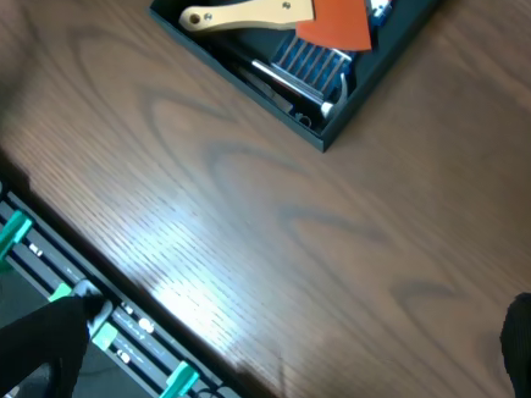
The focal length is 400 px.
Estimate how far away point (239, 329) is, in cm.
40.5
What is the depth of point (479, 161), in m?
0.385
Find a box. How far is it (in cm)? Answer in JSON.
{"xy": [228, 48], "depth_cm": 39.9}
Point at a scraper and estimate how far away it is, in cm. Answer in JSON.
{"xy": [317, 9], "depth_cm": 37.7}
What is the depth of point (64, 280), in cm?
41.4
